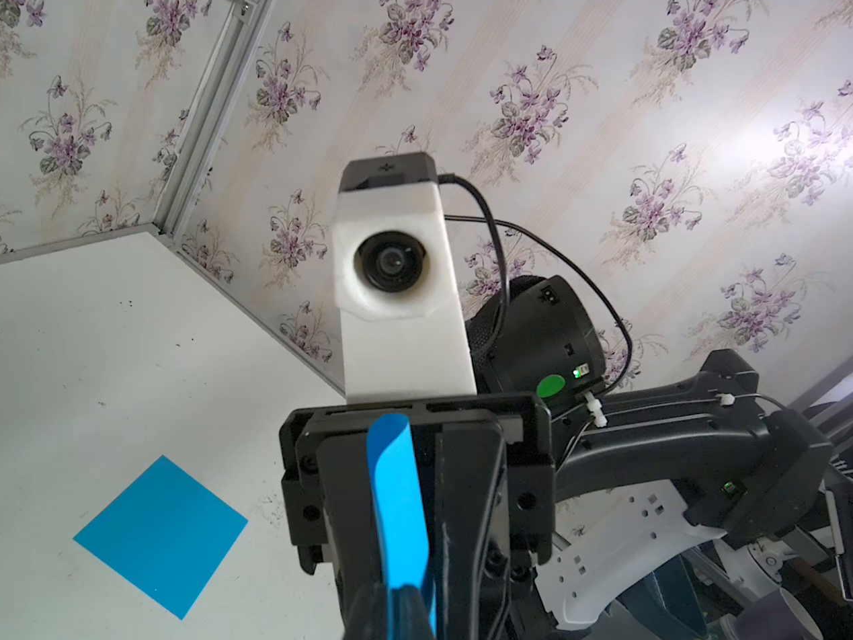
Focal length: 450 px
What is the remaining forward travel for the fingers to reach the blue square paper at pixel x=166, y=532 (metres)? Digits only. -> 0.266
Before grasping the blue square paper at pixel x=166, y=532, should you move the gripper right? (Y/N) -> N.
